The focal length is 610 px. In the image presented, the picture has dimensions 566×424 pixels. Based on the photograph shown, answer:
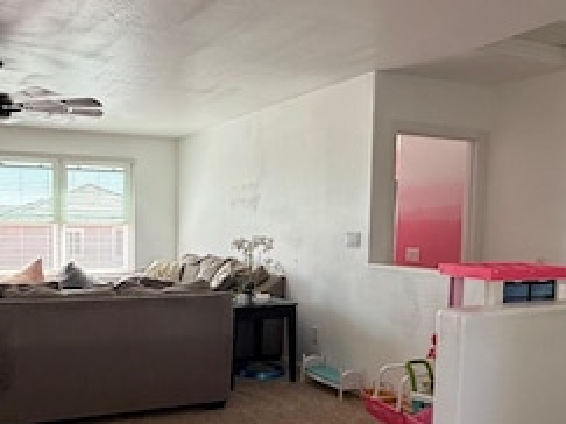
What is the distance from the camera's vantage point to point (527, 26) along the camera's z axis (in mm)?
3442

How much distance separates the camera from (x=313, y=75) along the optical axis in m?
4.64

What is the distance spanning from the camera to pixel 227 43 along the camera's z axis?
12.4 feet

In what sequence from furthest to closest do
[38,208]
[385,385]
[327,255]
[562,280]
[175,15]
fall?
1. [38,208]
2. [327,255]
3. [385,385]
4. [175,15]
5. [562,280]

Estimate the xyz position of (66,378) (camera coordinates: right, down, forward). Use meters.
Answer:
(-1.30, 1.00, 3.48)

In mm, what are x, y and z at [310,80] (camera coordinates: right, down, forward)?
(192, -982, 4790)

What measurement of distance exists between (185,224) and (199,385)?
4.06 metres

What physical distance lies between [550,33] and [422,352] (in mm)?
2133

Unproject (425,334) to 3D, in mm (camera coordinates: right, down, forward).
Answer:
(897, 797, 3915)

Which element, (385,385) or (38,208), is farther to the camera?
(38,208)

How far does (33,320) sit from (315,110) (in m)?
2.87

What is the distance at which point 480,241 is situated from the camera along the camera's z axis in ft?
16.6

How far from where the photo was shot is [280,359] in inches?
204

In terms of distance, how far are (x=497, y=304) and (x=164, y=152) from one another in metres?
6.33

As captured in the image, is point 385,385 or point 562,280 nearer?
point 562,280

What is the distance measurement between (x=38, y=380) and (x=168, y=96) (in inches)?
112

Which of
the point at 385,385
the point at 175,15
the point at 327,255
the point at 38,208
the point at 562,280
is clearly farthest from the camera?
the point at 38,208

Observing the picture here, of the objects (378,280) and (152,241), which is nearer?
(378,280)

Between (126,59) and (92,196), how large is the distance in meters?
3.73

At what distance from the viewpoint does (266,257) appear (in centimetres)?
575

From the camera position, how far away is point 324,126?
506 cm

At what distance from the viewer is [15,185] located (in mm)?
7076

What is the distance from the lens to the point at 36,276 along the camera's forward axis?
6711 mm
